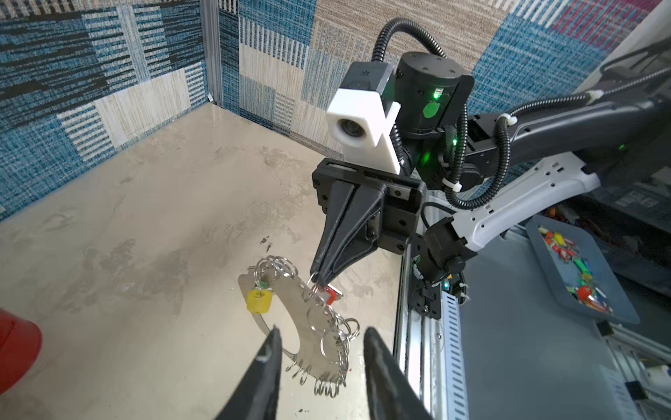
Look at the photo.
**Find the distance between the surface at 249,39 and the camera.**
approx. 67.7 cm

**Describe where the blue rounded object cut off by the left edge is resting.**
It's red, not blue, and on the table

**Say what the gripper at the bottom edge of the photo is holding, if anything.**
Nothing, it's empty

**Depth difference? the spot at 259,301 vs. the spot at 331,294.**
approx. 3.0 cm

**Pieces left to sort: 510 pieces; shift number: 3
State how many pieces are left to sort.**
There are 510 pieces left to sort.

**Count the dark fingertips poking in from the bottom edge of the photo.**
There are two dark fingertips at the bottom edge.

